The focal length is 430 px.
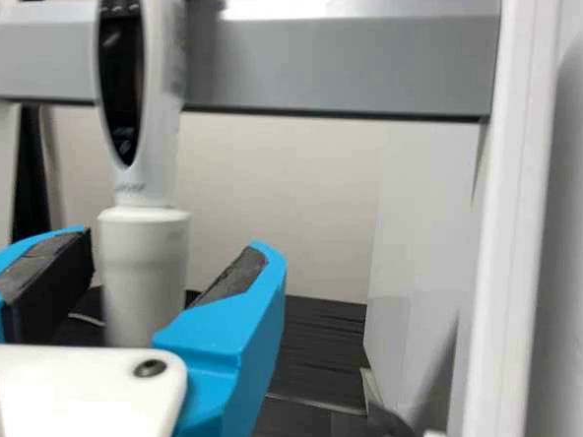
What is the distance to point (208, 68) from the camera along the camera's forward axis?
18.9 centimetres

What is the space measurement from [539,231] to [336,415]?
0.795ft

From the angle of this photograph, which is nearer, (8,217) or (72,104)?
(72,104)

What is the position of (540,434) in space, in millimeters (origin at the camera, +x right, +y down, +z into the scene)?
(111, 97, 196)

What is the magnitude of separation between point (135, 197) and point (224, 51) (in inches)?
3.06

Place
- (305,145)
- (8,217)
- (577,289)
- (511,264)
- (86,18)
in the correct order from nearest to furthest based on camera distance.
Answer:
(511,264)
(577,289)
(86,18)
(8,217)
(305,145)

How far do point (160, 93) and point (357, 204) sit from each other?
0.743 metres

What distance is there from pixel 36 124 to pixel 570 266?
1.087 m

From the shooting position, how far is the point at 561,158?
0.619 feet

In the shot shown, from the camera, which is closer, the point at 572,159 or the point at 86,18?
the point at 572,159

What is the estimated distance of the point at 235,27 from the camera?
0.186m

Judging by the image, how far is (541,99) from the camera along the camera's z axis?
0.155m

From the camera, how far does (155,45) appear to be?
15.5cm

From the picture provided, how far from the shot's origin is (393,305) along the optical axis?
409 mm

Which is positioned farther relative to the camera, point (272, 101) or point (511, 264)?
point (272, 101)

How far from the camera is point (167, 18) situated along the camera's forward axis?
162 millimetres

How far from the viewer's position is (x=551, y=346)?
0.625ft

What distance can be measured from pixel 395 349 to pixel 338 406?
135 millimetres

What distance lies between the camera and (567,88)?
0.187m

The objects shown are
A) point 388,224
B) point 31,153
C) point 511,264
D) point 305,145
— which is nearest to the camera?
point 511,264

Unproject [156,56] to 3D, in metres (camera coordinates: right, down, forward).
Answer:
(-0.049, -0.059, 0.156)

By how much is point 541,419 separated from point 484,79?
15.1 cm

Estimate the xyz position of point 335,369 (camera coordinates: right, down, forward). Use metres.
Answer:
(0.055, 0.191, 0.548)
